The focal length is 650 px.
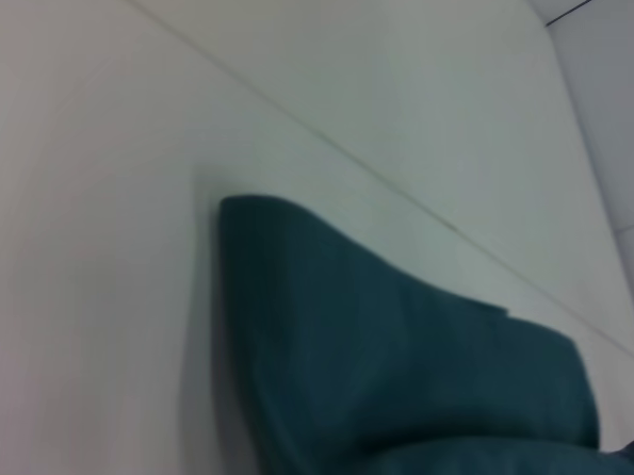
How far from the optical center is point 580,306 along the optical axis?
2.108 ft

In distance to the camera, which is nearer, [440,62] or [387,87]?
[387,87]

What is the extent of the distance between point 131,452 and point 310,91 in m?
0.245

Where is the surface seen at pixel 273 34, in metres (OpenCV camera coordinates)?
(-0.025, -0.118, 0.379)

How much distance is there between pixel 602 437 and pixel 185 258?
442 mm

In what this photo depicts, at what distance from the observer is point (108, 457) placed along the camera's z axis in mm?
200

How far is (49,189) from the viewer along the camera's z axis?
0.724 ft

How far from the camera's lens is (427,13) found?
0.621 m

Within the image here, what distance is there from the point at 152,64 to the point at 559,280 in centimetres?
46.9

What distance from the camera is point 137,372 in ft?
0.719

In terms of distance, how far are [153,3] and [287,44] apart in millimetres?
102

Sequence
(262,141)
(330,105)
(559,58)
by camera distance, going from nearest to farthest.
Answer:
(262,141) < (330,105) < (559,58)

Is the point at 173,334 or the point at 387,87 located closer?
the point at 173,334

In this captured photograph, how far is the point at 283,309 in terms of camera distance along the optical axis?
26.7cm

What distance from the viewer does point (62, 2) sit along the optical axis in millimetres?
259

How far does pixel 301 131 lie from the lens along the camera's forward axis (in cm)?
36.1

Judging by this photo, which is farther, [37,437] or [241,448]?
[241,448]

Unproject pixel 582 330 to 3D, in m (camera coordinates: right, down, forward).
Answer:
(0.250, 0.088, 0.619)

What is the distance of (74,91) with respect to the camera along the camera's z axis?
0.246m

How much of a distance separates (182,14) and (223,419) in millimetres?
195

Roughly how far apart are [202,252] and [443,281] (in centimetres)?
21.0

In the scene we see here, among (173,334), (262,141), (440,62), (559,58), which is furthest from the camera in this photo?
(559,58)

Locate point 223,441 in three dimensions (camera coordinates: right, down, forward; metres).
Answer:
(-0.034, 0.074, 0.234)
